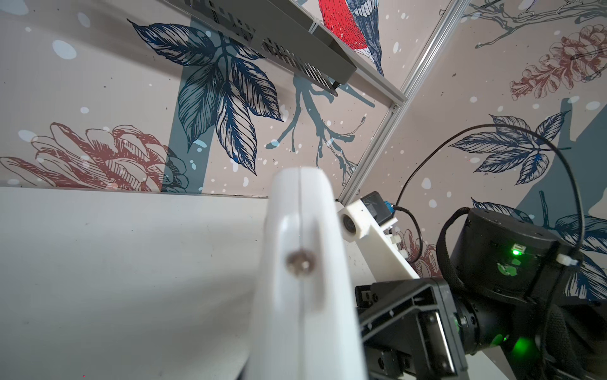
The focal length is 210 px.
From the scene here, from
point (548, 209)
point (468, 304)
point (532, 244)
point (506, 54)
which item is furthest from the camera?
point (506, 54)

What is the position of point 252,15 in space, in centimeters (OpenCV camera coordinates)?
(-6.3, -20.0, 27.0)

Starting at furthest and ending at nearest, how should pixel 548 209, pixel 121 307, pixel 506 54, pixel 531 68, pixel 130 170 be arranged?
pixel 506 54
pixel 531 68
pixel 548 209
pixel 130 170
pixel 121 307

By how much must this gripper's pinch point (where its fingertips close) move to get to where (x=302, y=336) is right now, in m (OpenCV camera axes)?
(0.001, -0.009, -0.031)

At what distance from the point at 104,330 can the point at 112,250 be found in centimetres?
11.2

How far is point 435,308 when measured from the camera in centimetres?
12.9

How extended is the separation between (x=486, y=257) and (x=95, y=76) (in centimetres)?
56.3

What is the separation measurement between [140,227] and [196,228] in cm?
8.9

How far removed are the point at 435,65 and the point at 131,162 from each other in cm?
87.4

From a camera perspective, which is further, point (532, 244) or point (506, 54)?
point (506, 54)

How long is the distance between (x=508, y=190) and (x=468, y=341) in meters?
0.532

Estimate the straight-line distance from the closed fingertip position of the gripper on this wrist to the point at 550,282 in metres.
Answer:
0.210

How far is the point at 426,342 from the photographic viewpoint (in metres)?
0.128

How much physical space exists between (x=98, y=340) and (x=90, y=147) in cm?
31.3

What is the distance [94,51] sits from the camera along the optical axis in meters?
0.331

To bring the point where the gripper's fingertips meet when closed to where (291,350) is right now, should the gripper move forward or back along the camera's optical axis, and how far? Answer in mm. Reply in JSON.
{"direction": "back", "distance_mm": 33}

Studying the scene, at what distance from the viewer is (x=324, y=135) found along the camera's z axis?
2.247 feet

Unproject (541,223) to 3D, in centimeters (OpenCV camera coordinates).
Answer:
(54.8, 8.2, 48.8)

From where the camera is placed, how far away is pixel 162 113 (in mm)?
422

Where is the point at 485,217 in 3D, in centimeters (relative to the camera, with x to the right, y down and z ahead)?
(16.1, 2.6, 18.7)

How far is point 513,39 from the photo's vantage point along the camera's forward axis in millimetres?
543

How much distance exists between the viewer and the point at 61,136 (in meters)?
0.358

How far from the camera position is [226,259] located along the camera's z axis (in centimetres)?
39.6

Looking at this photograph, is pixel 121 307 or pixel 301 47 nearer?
pixel 121 307

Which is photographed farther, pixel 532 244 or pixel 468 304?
pixel 468 304

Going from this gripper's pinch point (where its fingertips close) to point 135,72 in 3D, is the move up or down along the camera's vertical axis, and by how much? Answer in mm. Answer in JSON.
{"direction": "up", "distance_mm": 233}

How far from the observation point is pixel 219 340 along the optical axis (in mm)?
286
